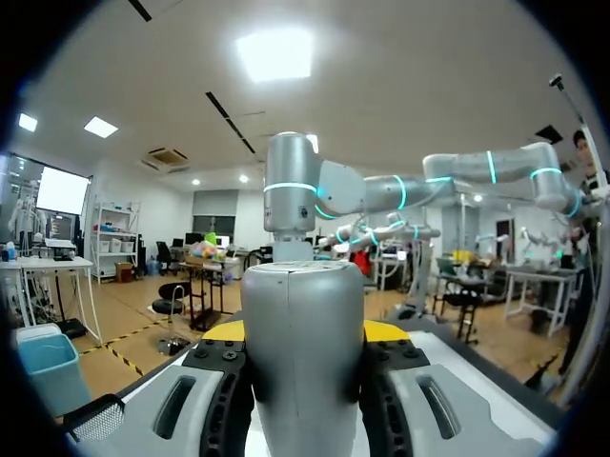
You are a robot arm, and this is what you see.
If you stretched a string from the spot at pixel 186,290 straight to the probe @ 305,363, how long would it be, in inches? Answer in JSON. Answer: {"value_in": 68.1}
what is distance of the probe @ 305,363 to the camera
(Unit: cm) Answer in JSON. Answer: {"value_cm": 6.4}
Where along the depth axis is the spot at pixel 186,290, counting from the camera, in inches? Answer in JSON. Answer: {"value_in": 55.2}
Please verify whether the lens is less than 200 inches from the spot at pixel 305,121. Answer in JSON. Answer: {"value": true}
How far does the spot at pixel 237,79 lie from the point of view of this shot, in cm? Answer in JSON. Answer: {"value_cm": 152.1}
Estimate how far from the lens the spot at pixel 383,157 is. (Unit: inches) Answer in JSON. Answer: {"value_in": 129.3}
